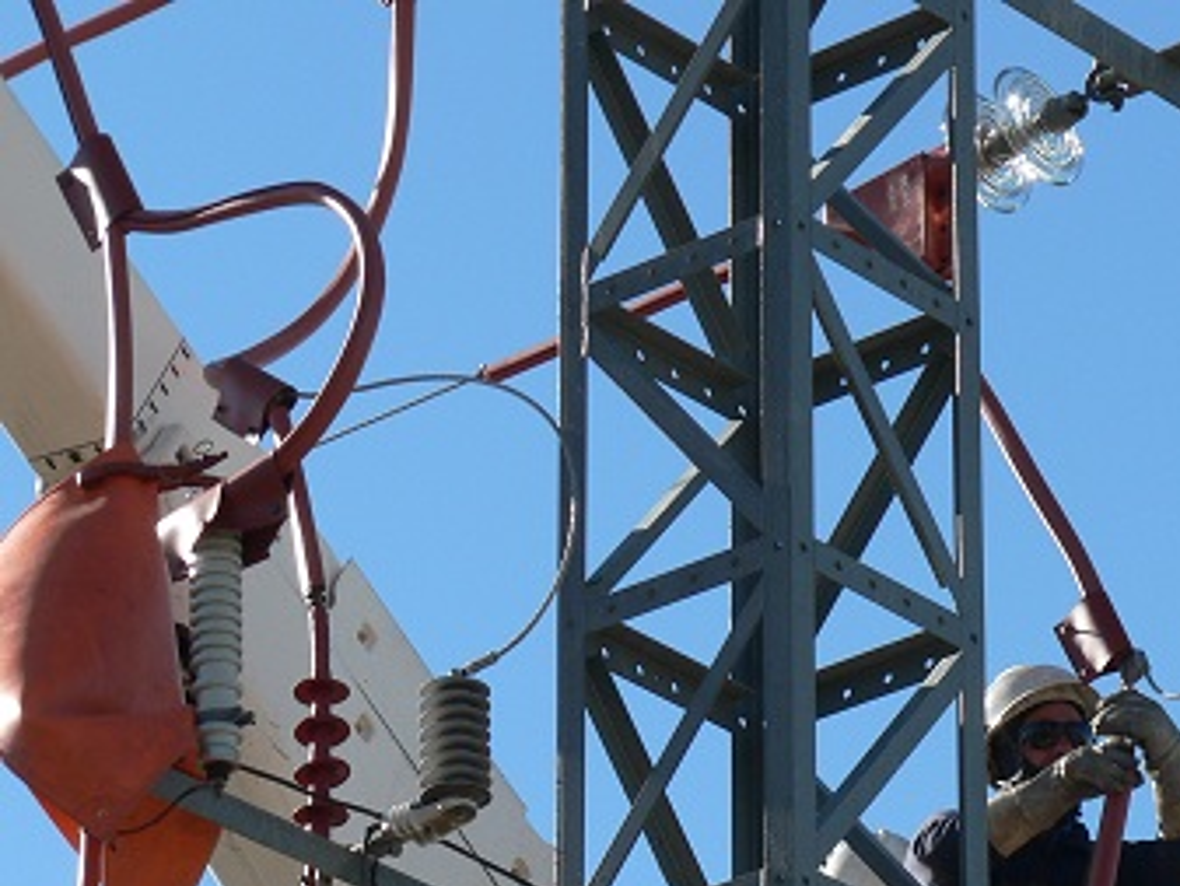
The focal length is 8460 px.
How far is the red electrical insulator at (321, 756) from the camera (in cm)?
1379.0
